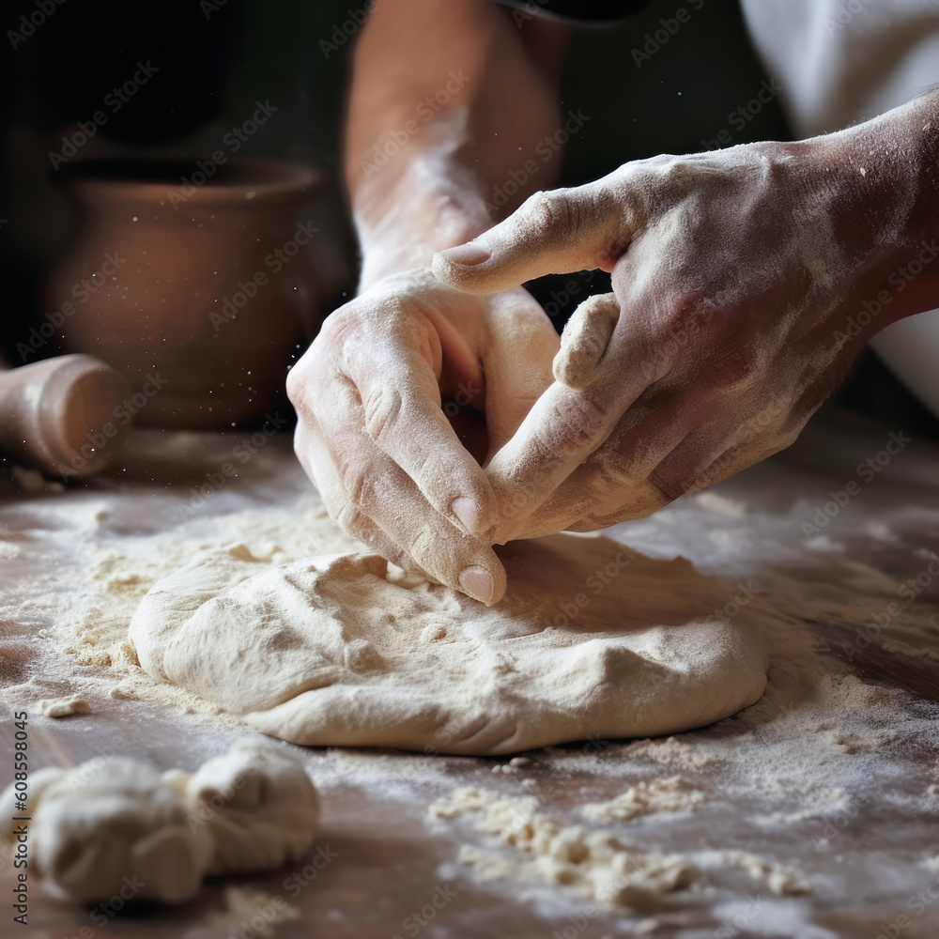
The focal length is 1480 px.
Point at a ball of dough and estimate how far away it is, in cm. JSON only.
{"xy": [116, 834], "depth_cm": 43.7}
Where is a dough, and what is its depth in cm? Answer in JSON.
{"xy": [454, 648], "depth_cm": 57.8}
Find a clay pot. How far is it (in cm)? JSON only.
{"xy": [189, 284], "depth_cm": 93.3}
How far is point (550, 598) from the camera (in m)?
0.620
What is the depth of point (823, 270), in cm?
57.3
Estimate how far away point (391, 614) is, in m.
0.598
